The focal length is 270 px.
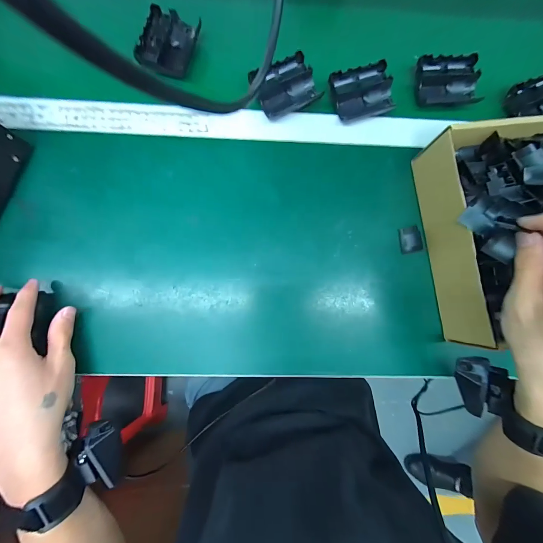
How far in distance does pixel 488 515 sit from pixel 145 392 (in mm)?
842

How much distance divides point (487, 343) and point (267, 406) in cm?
29.7

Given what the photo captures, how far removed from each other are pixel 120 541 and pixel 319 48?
90.9cm

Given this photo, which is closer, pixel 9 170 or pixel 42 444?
pixel 42 444

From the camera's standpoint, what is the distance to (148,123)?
0.342 meters

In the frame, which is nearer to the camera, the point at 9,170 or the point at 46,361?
the point at 46,361

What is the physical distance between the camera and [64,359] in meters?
0.272

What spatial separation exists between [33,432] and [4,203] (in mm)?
262

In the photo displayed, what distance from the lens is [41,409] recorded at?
238mm

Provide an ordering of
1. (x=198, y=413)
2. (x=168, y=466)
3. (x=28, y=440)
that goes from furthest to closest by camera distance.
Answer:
(x=168, y=466) > (x=198, y=413) > (x=28, y=440)

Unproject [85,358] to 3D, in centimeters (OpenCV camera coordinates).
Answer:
(-21.3, 9.9, 30.6)

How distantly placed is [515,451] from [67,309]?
46.7 cm

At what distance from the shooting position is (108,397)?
979mm

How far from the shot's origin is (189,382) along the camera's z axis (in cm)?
53.3

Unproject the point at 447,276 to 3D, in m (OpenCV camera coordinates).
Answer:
(0.205, 0.005, 0.311)

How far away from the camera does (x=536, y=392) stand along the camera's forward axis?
0.708 ft

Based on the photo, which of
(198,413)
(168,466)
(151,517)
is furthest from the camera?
(168,466)

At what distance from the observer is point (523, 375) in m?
0.219

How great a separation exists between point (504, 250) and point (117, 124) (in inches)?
17.58

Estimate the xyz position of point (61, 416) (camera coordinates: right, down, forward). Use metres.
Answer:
(-0.199, 0.138, 0.253)

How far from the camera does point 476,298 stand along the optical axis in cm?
27.0

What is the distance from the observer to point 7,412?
0.749 feet

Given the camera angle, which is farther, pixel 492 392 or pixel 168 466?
pixel 168 466
